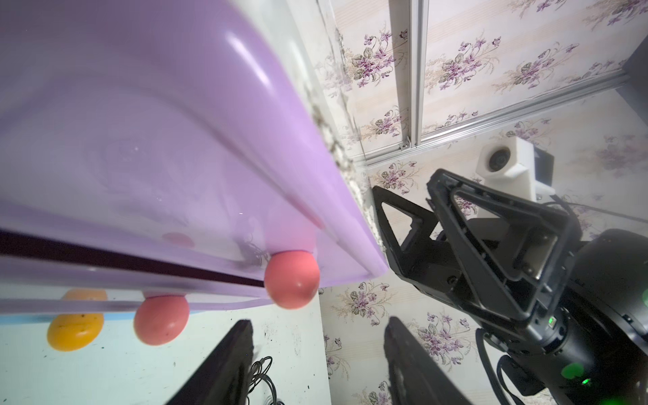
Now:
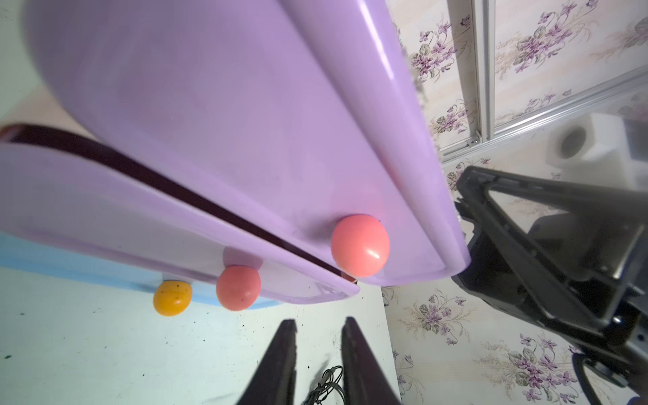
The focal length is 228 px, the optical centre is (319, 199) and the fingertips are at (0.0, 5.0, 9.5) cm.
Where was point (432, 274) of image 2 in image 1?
[358, 278]
